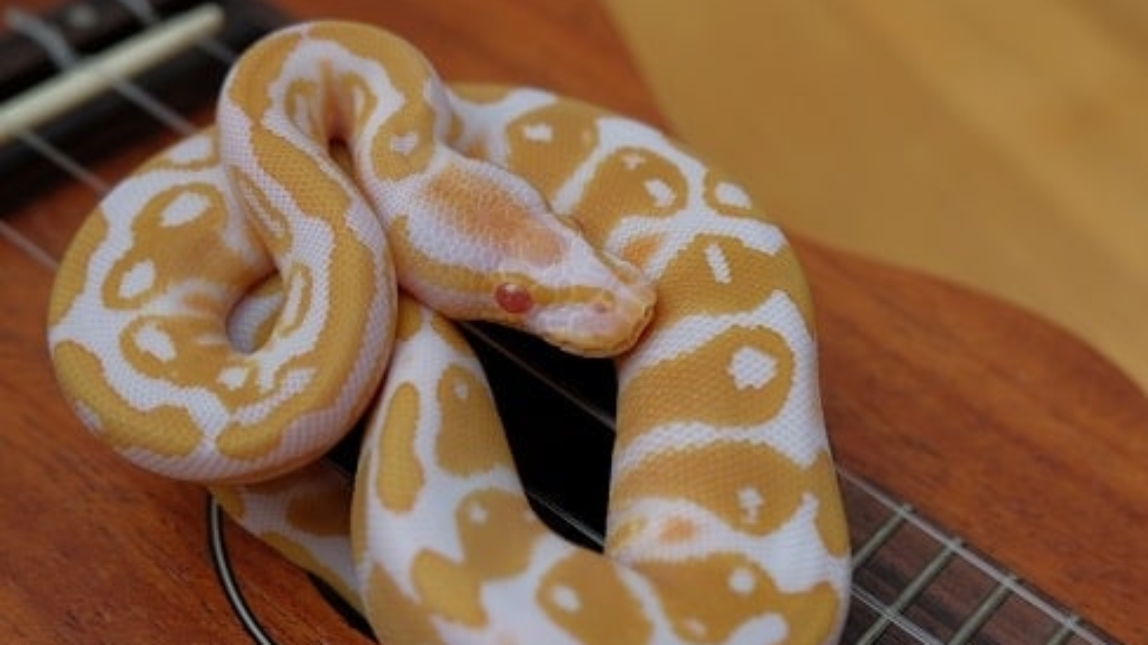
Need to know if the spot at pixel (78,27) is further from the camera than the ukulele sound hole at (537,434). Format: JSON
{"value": true}
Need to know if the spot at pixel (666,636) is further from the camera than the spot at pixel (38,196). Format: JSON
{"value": false}
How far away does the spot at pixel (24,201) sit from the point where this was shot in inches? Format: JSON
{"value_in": 14.6}
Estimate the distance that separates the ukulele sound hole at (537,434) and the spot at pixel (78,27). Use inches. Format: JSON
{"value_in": 4.7}
